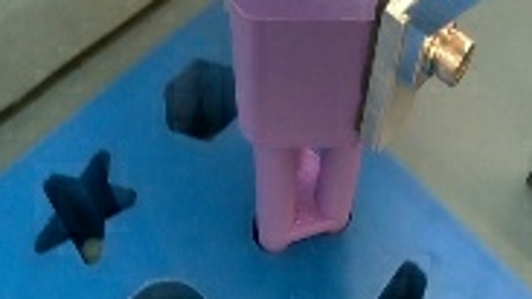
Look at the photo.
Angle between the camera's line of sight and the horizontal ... 53°
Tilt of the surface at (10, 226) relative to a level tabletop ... 1°
